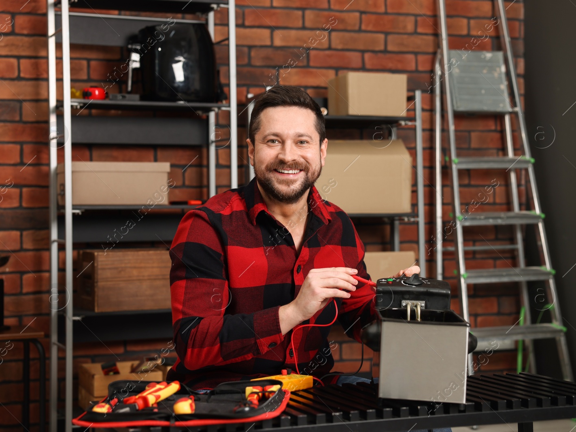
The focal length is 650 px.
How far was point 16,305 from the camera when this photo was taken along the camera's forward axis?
9.00 feet

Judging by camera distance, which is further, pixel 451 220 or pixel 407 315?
pixel 451 220

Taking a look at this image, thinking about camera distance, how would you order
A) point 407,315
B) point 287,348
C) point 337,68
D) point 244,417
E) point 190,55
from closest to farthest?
point 244,417 → point 407,315 → point 287,348 → point 190,55 → point 337,68

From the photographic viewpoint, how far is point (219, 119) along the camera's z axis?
2.98 meters

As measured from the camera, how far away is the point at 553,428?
2935 mm

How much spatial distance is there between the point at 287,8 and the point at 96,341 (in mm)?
1761

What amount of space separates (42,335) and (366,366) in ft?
5.16

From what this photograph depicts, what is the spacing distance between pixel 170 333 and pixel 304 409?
182 centimetres

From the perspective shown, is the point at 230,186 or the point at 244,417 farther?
the point at 230,186

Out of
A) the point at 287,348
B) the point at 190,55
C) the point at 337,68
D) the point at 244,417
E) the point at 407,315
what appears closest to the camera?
the point at 244,417

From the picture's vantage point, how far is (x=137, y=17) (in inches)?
109

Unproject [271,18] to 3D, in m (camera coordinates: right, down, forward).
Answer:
(-0.08, -0.94, 3.06)

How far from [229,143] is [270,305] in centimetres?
136

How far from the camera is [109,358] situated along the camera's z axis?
284 cm

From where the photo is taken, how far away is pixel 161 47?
8.46 ft

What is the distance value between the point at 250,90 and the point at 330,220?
4.50ft

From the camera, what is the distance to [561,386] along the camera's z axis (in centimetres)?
126

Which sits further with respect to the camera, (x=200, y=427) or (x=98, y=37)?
(x=98, y=37)

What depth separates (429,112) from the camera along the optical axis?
328 cm

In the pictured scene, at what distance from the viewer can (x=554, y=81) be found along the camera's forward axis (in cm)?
314

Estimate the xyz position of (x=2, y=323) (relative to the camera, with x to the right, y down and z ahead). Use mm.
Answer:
(-1082, 407, 2470)

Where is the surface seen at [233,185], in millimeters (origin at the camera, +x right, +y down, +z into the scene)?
(-227, -126, 2694)

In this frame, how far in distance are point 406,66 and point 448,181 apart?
0.62 m
